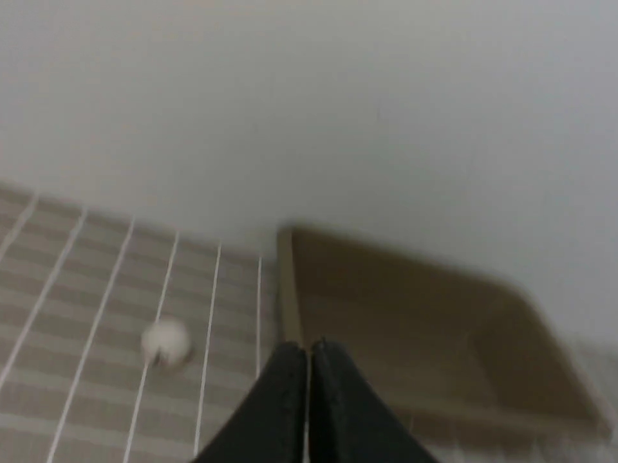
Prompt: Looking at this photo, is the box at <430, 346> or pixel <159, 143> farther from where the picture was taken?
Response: The box at <430, 346>.

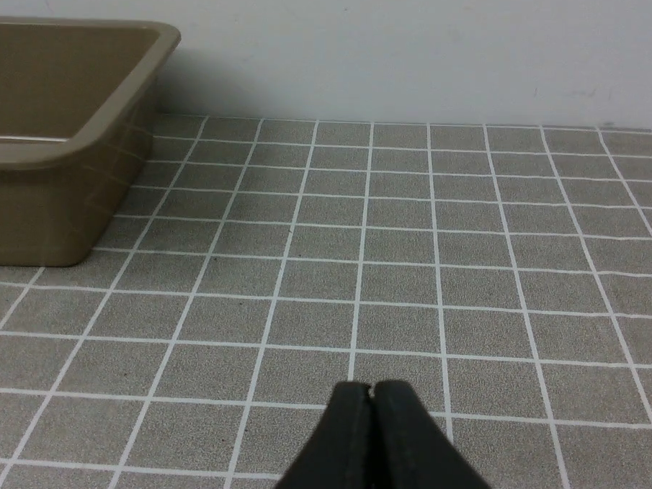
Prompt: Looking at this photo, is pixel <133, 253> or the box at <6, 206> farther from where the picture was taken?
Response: Pixel <133, 253>.

